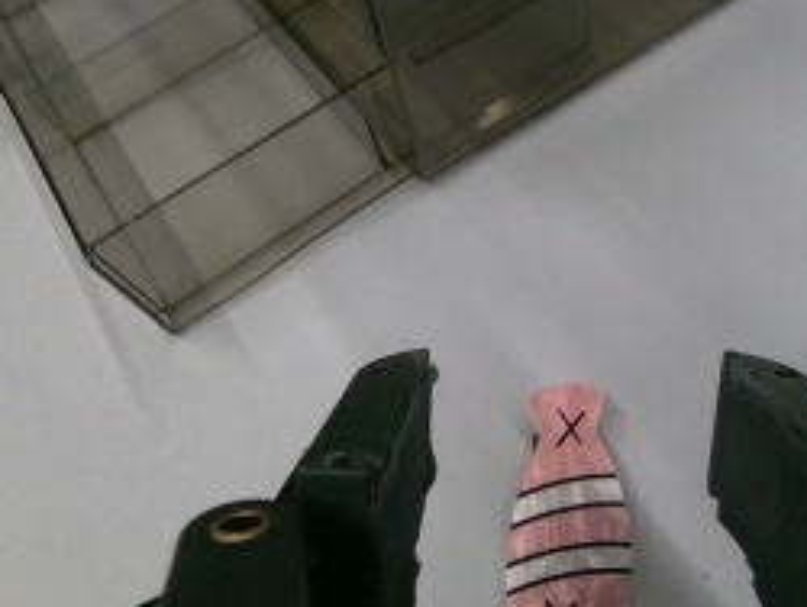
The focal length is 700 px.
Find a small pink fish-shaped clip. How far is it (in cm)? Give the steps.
Position in the image: (566, 576)
Endpoints: (508, 544), (631, 544)
Size in pixels = 631 - 508 = 123 px
Actual size: about 2.3 cm
Distance = focal length * actual size / size in pixels = 700 * 2.3 / 123 = 13.1 cm
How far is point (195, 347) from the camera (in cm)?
16.3
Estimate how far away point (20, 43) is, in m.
0.221
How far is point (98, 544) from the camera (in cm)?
14.3
